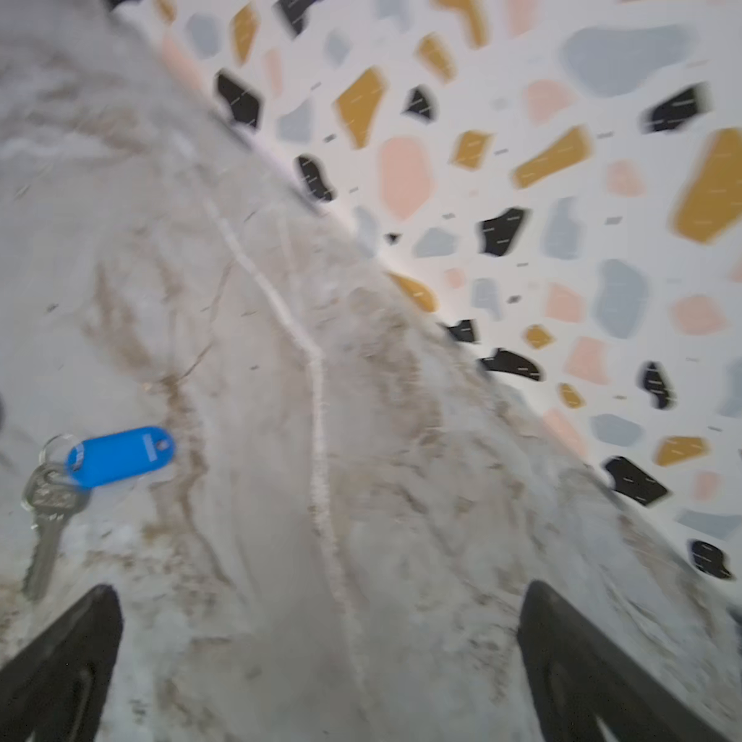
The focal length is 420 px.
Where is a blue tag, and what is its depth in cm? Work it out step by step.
Pixel: (126, 454)
Edges: (114, 434), (126, 478)
Size in the image = sqrt((126 - 114)^2 + (478 - 434)^2) = 46 px
Real size: about 2.1 cm
Depth = focal length * real size / size in the image = 420 * 2.1 / 46 = 19.2 cm
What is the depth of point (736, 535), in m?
0.365
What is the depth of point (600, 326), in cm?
33.6
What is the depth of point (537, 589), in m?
0.089
